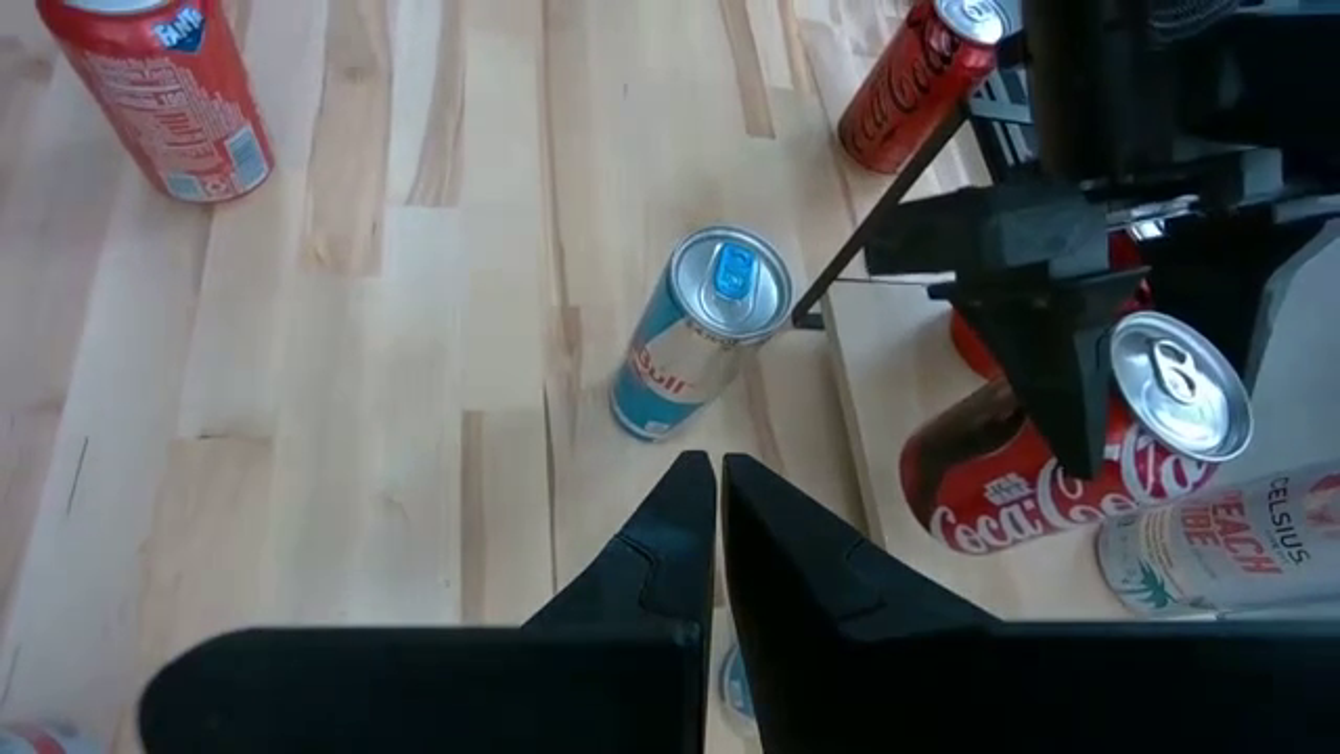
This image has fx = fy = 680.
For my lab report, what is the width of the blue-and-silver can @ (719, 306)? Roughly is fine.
around 48 millimeters

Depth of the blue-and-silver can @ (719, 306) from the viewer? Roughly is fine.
around 266 millimeters

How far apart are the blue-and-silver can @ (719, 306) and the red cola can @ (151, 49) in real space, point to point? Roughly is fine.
around 257 millimeters

